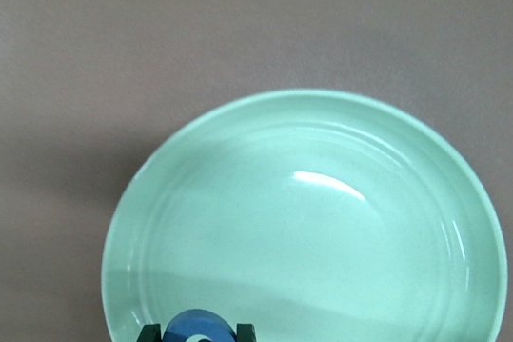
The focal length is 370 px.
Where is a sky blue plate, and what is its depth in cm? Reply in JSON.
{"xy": [311, 215], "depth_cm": 19.4}
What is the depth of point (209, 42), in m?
0.185
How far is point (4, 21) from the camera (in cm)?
18.9
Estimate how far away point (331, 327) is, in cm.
20.3
